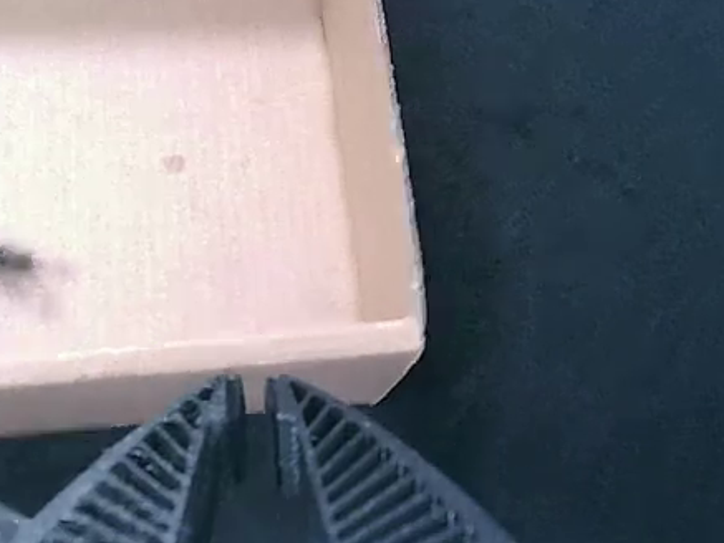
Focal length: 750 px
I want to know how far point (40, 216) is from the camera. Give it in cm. 20.5 cm.
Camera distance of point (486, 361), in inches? 8.3 in.
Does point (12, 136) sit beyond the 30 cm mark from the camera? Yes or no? No.
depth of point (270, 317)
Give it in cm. 20.1 cm.
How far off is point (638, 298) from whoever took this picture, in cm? 22.4 cm.
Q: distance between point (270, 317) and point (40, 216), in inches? 2.8 in.
